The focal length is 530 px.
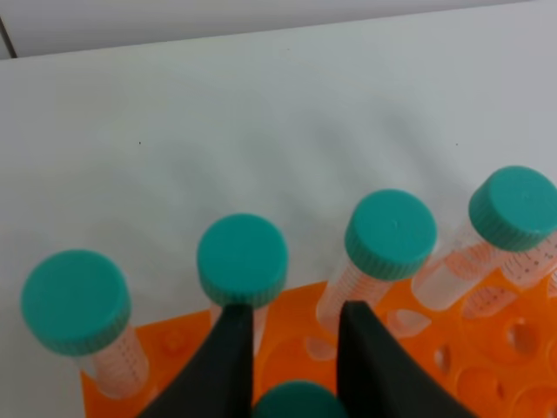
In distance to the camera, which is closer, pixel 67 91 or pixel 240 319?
pixel 240 319

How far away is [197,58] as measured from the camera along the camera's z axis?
337 mm

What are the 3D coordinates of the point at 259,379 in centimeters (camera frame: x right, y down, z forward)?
(-0.8, 5.4, 17.1)

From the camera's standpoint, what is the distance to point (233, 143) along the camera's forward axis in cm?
30.4

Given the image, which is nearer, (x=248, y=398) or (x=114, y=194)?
(x=248, y=398)

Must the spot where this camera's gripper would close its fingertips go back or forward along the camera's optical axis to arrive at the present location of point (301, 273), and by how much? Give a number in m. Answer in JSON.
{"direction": "forward", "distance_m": 0.142}

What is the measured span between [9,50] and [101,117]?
0.083 m

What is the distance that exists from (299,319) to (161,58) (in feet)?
0.711

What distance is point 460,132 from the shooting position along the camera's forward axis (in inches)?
13.00

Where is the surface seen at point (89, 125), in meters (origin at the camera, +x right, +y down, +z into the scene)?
(-0.109, -0.048, 0.297)

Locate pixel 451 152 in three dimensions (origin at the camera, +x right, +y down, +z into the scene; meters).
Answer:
(0.100, -0.036, 0.320)

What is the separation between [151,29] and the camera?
1.132 feet

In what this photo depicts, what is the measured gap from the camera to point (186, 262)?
260 millimetres

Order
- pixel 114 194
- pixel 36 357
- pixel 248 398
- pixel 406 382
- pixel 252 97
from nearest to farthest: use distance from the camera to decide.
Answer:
pixel 406 382, pixel 248 398, pixel 36 357, pixel 114 194, pixel 252 97

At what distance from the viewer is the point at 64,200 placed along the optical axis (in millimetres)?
268

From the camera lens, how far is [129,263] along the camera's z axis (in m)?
0.253

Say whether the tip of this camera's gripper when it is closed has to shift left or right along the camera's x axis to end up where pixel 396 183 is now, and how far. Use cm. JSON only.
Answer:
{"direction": "right", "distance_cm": 6.1}

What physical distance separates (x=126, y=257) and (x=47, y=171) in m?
0.068

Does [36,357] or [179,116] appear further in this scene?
[179,116]

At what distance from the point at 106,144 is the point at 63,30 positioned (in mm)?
90

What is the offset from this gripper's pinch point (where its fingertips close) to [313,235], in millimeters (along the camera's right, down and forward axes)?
(12, -18, 154)

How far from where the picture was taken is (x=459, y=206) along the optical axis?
0.984 ft

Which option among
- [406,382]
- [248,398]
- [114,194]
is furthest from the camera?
[114,194]

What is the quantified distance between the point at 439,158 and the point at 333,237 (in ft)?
0.290

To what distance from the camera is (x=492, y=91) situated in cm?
35.3

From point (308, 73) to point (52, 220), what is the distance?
7.04 inches

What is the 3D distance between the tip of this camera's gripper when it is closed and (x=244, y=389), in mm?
23
